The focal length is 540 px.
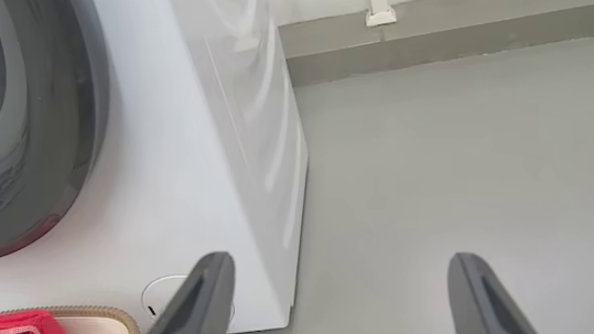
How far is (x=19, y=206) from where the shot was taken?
555 millimetres

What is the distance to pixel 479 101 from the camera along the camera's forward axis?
1133 millimetres

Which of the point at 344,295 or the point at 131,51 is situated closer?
the point at 131,51

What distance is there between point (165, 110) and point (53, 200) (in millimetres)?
146

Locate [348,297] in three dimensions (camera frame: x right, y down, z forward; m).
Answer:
(0.070, 0.182, 0.738)

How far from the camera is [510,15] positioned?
1.287 m

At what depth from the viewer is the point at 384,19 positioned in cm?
141.0

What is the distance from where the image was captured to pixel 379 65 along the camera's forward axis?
53.92 inches

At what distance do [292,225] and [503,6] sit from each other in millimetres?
904

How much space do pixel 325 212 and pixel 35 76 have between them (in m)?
0.535

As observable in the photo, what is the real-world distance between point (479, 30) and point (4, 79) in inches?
42.49

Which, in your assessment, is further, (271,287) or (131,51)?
(271,287)

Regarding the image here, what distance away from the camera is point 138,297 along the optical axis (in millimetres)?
660

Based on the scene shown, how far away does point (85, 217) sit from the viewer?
596mm

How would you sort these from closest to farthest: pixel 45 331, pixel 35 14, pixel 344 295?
pixel 35 14 < pixel 45 331 < pixel 344 295

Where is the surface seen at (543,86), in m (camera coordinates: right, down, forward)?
(0.514, -0.168, 1.126)

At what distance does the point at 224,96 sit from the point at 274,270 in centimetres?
22.6

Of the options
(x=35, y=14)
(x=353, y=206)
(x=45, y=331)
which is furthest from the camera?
(x=353, y=206)

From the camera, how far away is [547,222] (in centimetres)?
77.5

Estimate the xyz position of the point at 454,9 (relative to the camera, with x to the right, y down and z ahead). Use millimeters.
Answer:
(401, -402, 1412)

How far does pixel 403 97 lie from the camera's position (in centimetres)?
123.2

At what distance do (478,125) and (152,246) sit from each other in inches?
27.69

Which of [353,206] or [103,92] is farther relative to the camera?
[353,206]
